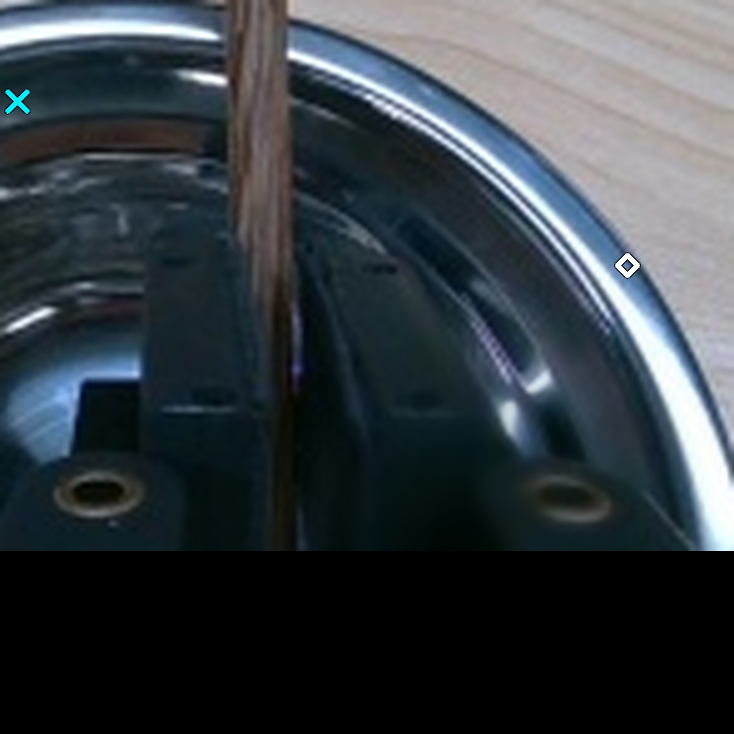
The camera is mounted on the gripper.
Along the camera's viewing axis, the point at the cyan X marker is fourteen centimetres out.
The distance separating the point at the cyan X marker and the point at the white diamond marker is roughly eight centimetres.
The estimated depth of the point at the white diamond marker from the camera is fourteen centimetres.
